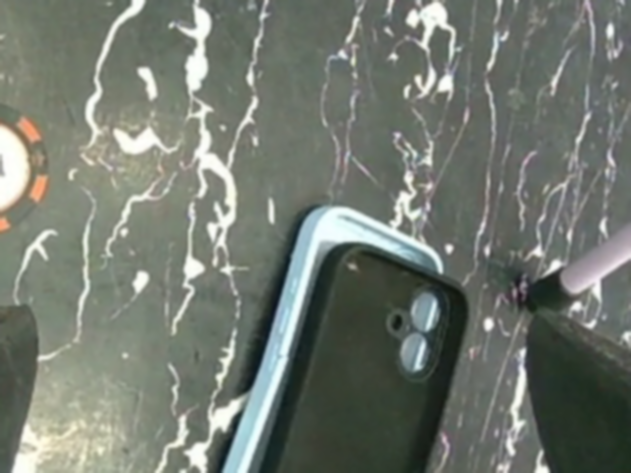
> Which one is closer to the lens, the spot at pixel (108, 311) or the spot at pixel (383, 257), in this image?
the spot at pixel (108, 311)
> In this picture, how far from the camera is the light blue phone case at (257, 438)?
31.5 centimetres
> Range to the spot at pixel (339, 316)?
33.3 centimetres
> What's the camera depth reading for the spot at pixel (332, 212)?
32.9 centimetres
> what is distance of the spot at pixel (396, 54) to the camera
35.2 centimetres
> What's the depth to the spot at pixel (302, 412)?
32.1 centimetres
